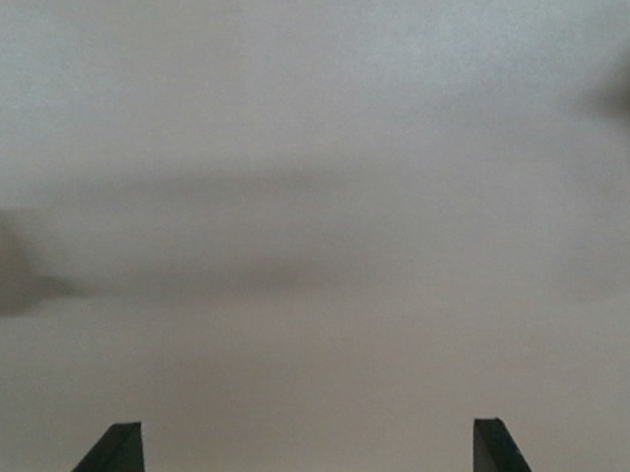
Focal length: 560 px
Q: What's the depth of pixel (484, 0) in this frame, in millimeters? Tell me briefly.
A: The estimated depth of pixel (484, 0) from the camera is 518mm.
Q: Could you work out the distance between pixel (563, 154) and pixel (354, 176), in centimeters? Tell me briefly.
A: The real-world distance between pixel (563, 154) and pixel (354, 176) is approximately 21.0cm.
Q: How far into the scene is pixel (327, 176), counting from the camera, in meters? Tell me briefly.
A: The camera sees pixel (327, 176) at a depth of 0.573m.
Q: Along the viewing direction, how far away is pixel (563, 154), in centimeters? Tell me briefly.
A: From where the picture was taken, pixel (563, 154) is about 54.4cm away.
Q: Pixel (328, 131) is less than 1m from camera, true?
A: yes
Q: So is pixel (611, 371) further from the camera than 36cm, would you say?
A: yes
